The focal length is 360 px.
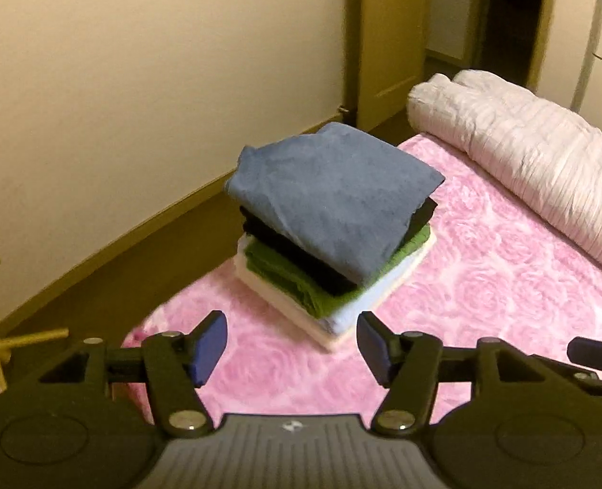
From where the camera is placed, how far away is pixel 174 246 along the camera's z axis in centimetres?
140.4

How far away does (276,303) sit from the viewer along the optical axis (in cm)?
55.7

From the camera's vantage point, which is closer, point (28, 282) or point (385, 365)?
point (385, 365)

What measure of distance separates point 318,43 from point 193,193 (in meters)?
0.937

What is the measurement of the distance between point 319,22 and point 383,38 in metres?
0.368

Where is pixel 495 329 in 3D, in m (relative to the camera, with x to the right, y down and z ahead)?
(0.351, 0.155, 0.557)

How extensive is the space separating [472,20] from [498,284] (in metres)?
2.825

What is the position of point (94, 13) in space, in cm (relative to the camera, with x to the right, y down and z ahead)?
(-63.6, -71.1, 78.0)

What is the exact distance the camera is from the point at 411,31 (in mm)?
1715

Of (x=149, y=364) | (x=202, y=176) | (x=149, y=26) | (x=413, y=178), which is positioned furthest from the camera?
(x=202, y=176)

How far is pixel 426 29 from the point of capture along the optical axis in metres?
1.811

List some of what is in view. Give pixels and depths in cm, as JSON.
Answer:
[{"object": "door", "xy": [380, 24], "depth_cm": 150.0}, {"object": "rolled white quilt", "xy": [561, 176], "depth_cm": 66.3}, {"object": "blue garment", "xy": [336, 194], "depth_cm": 45.9}, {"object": "pink rose-patterned blanket", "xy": [489, 290], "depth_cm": 61.4}, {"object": "cream wall", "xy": [108, 95], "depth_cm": 99.3}]

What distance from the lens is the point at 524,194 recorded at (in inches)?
28.83

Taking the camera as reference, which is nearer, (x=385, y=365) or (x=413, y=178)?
(x=385, y=365)

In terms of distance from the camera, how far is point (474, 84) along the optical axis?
0.989 metres

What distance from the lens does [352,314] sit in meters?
0.493

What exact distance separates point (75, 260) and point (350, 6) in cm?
176.3

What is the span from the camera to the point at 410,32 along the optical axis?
5.601ft
